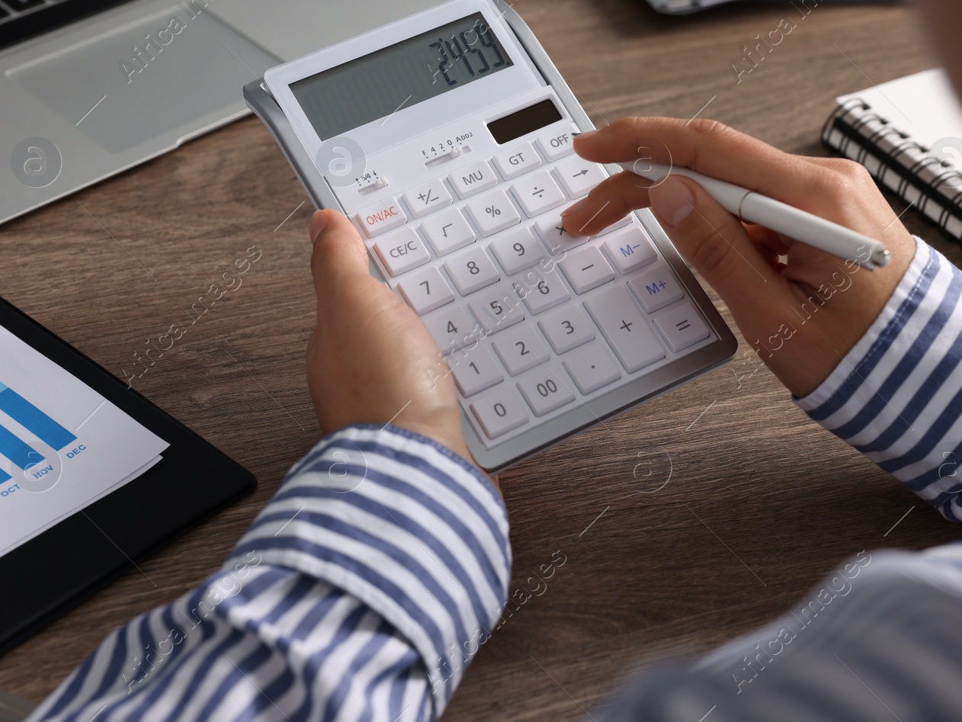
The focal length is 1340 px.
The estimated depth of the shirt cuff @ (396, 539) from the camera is 0.389 m.
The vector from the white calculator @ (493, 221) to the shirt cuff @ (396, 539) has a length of 0.131 m.
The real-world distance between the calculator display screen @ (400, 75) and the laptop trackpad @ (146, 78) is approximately 0.145 m.
